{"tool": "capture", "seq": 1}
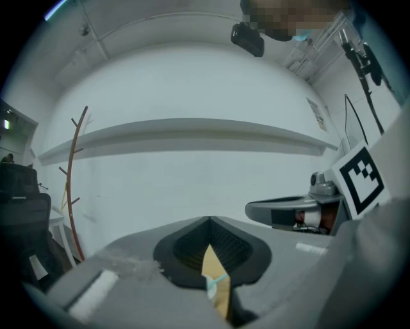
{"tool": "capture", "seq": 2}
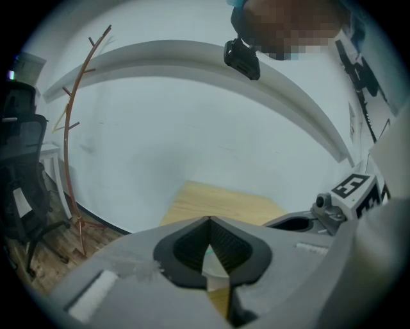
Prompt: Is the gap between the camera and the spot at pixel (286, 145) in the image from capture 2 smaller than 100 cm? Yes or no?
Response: yes

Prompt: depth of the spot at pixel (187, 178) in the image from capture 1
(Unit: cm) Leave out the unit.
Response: 62.3

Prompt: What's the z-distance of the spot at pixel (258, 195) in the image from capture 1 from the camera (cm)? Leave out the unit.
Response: 66.4

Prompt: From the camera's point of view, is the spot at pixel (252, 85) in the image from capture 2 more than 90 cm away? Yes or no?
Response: no

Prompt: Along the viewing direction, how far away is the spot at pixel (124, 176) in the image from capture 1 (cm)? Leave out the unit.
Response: 57.0

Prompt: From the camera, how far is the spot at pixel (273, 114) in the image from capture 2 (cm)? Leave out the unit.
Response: 51.2

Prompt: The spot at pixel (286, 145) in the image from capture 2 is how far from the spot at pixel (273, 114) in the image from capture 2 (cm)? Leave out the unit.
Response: 22.8

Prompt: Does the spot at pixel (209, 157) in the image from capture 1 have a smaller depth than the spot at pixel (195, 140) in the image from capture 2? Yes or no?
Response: no

